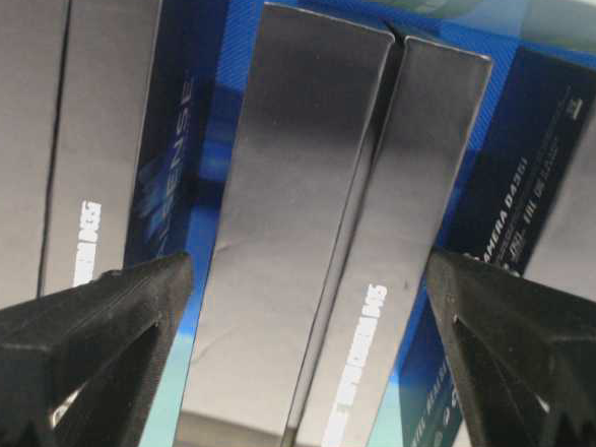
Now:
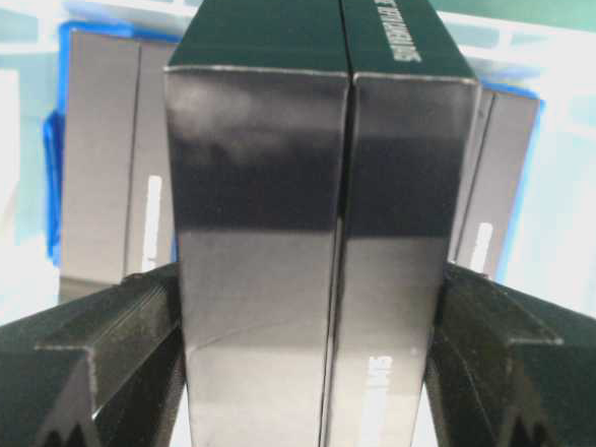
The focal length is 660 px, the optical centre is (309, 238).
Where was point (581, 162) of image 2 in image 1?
out of view
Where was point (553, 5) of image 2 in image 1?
out of view
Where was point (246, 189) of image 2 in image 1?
moved
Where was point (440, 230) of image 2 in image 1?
moved
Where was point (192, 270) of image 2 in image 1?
moved
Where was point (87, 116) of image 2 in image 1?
out of view
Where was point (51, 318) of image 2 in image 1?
on the gripper
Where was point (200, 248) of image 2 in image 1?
moved
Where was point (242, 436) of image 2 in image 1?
out of view
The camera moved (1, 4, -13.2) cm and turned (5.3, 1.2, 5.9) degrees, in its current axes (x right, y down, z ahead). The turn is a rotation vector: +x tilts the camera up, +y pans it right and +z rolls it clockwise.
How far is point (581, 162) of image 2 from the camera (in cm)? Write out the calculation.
Match in image 1: out of view, so can't triangulate
Depth by eye ≈ 33.1 cm
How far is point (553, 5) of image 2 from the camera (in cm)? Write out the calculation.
Match in image 1: out of view, so can't triangulate
Depth by eye ≈ 37.6 cm
